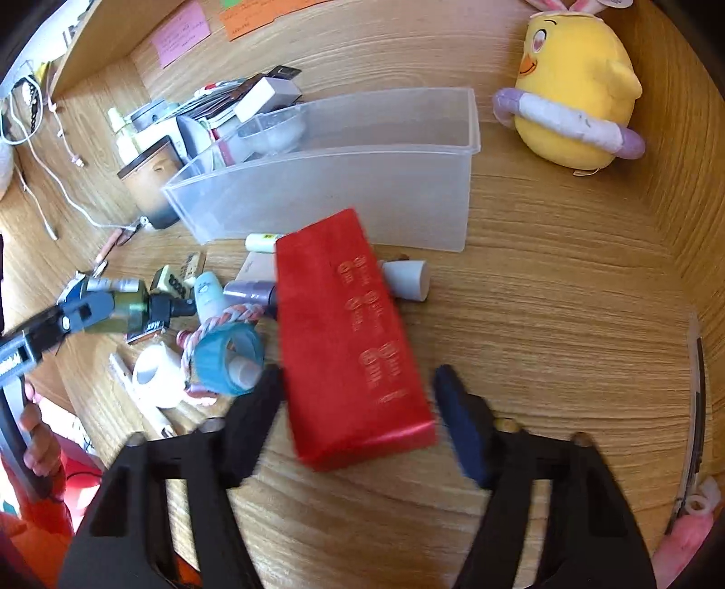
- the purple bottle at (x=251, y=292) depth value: 16.3 centimeters
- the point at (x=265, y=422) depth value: 8.7 centimeters
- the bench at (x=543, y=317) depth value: 12.9 centimeters
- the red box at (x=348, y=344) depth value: 11.3 centimeters
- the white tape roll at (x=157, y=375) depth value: 13.4 centimeters
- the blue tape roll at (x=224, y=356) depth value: 12.2 centimeters
